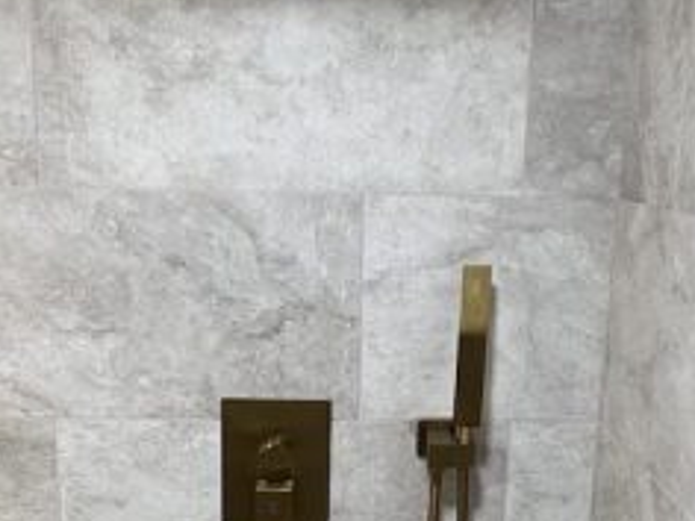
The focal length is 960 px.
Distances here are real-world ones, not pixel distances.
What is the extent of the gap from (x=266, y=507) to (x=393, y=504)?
0.64ft

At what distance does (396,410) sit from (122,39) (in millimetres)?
621

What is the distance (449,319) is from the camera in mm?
1356

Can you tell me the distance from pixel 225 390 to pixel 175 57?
1.48 ft

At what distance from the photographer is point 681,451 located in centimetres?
109

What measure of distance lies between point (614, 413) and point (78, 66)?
859mm

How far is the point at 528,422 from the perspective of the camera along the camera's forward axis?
4.51ft

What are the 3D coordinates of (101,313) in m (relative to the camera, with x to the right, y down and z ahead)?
(-0.34, 0.08, 1.33)

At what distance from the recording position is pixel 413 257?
1.34 m

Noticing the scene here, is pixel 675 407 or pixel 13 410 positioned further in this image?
pixel 13 410

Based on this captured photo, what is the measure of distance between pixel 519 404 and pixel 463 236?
26 cm

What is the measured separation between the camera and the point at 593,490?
1.39 m

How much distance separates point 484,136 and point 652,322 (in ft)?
1.11

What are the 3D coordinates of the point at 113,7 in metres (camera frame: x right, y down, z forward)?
(-0.30, -0.32, 1.28)

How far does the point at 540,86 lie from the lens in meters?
1.32

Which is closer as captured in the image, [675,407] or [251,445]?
[675,407]

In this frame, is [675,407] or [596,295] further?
[596,295]

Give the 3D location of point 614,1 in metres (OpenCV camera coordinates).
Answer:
(0.35, -0.34, 1.31)

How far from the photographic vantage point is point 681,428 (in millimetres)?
1091

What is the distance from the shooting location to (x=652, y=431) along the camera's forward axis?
1.18 metres

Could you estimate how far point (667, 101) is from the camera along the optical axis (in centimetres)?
118
